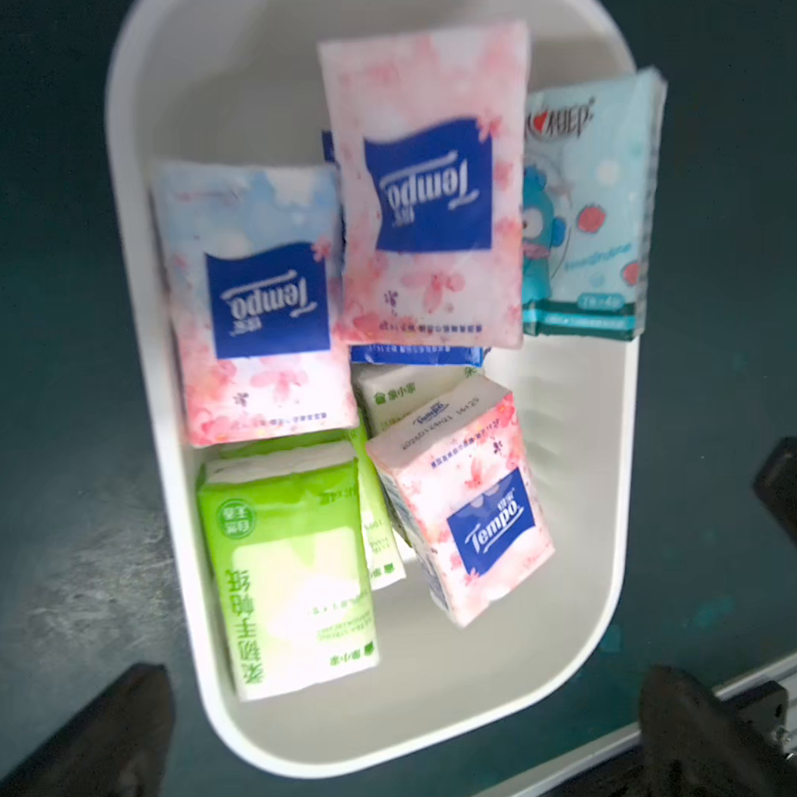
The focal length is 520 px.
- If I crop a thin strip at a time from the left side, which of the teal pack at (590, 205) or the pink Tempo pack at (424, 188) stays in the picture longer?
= the teal pack
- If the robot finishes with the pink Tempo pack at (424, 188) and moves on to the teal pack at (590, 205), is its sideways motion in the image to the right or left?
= right
